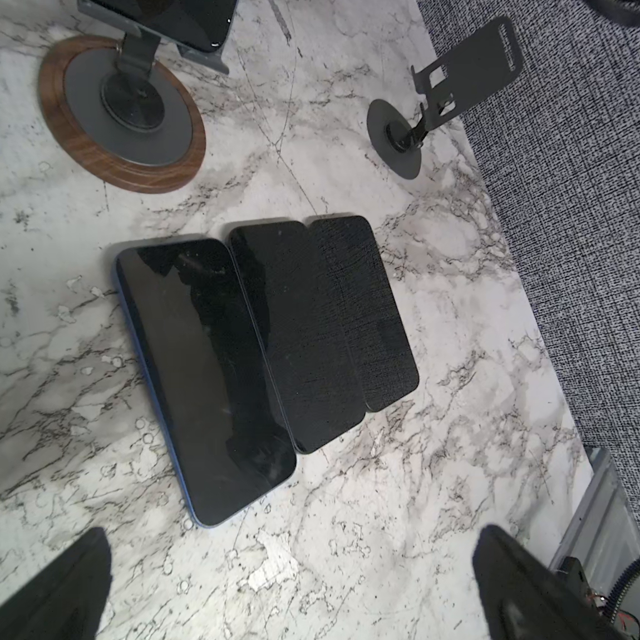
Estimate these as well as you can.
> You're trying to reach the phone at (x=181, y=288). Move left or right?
Left.
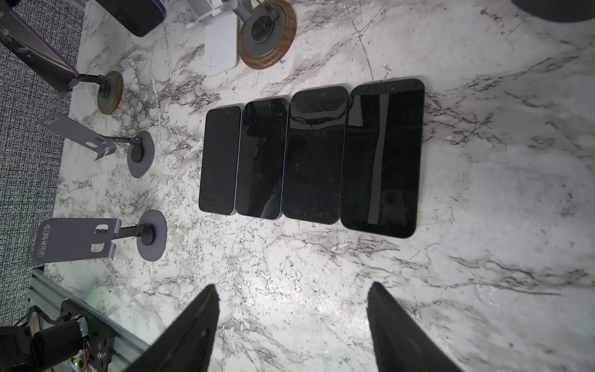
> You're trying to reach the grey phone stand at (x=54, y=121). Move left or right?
Left.
